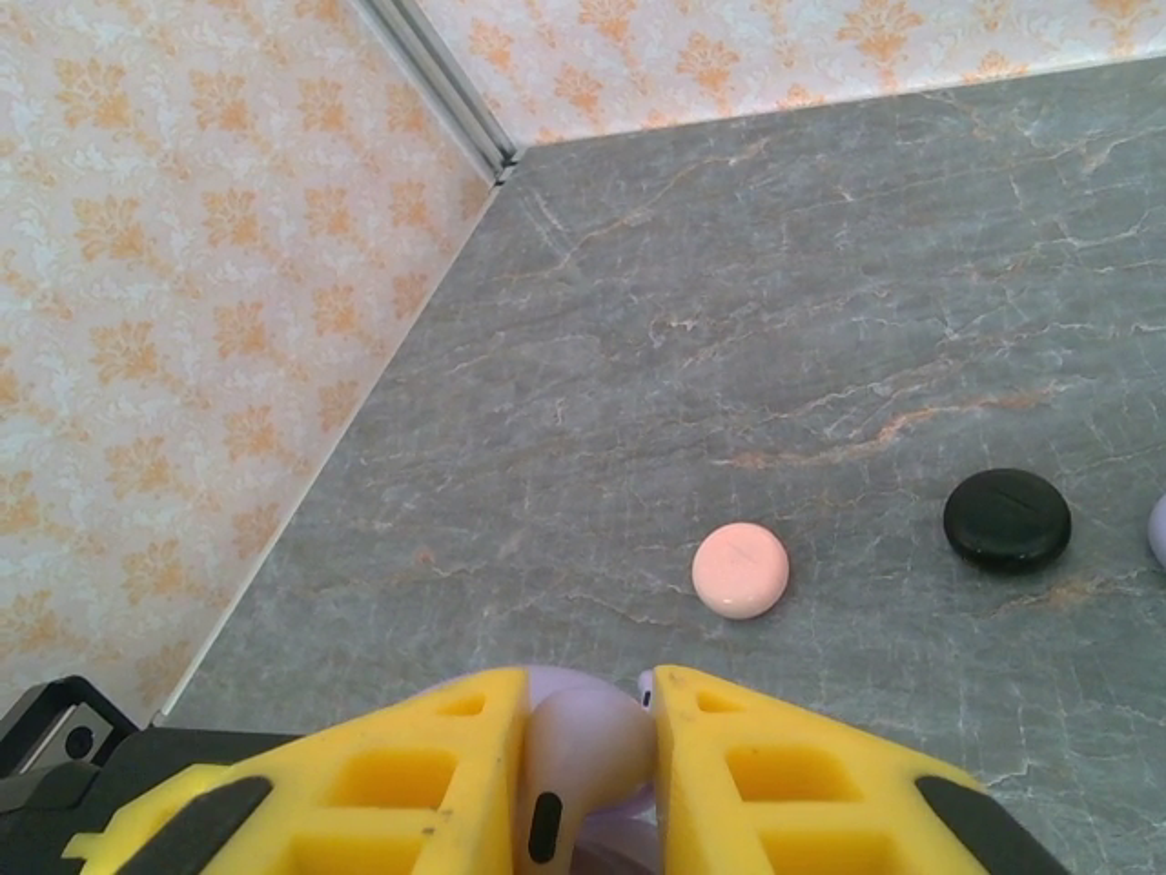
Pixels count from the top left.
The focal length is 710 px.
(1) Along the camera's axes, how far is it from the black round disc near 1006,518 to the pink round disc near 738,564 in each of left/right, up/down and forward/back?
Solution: left: 106 millimetres / down: 29 millimetres / forward: 51 millimetres
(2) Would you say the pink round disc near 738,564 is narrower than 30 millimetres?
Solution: no
